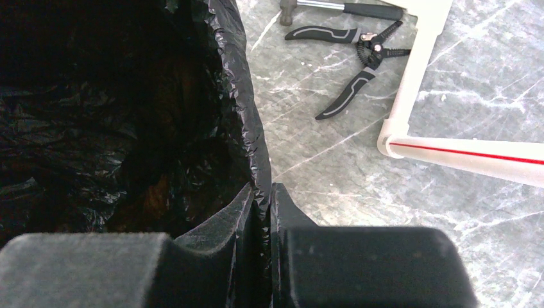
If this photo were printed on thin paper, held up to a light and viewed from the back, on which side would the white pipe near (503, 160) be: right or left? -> left
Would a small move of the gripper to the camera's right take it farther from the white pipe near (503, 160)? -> no
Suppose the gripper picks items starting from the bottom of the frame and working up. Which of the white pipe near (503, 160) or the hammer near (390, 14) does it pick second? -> the hammer
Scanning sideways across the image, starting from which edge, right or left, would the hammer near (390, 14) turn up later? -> left
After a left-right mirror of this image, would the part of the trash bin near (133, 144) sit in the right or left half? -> right
